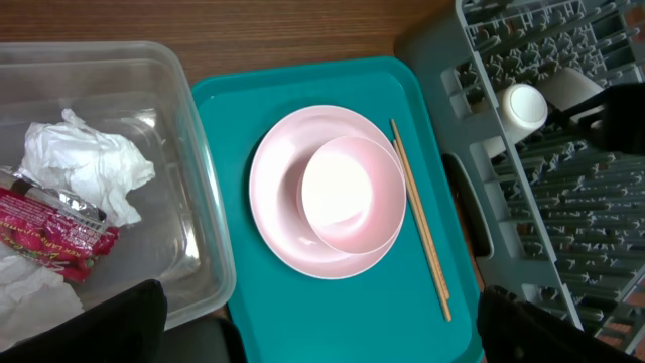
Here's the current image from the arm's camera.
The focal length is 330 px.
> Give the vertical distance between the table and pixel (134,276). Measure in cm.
Pixel (134,276) is 0.0 cm above the table.
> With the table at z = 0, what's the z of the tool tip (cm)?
The tool tip's height over the table is 24.2 cm.
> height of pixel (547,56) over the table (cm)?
Relative to the table, the height of pixel (547,56) is 4.4 cm.
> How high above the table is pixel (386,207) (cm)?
Measured up from the table, pixel (386,207) is at 2.5 cm.
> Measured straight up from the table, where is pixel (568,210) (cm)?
Relative to the table, the height of pixel (568,210) is 3.4 cm.
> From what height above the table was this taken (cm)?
The camera is 33.4 cm above the table.
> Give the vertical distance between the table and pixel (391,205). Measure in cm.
Measured up from the table, pixel (391,205) is at 3.0 cm.
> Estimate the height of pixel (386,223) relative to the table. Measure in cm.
Pixel (386,223) is 2.9 cm above the table.
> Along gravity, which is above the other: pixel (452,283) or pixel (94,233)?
The one that's higher is pixel (94,233).
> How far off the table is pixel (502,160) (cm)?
Relative to the table, the height of pixel (502,160) is 7.4 cm.
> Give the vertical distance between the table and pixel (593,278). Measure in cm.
Measured up from the table, pixel (593,278) is at 5.4 cm.
